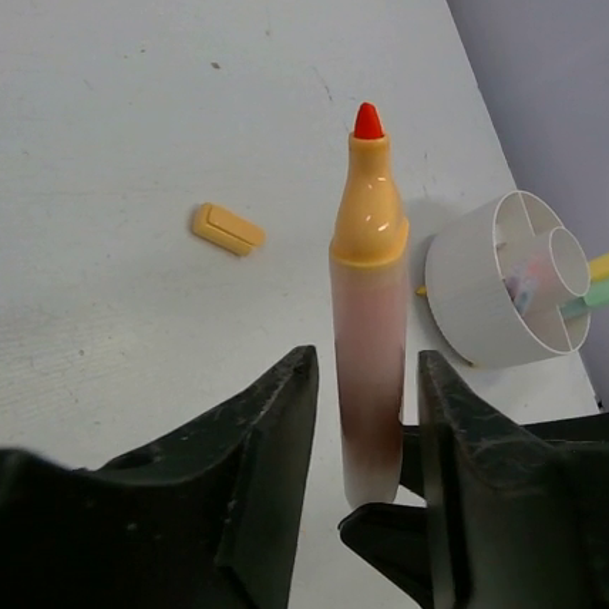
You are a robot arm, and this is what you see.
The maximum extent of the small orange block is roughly 5cm.
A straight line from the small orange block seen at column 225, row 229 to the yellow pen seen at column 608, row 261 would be 34cm long.
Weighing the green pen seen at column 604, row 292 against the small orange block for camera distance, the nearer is the small orange block.
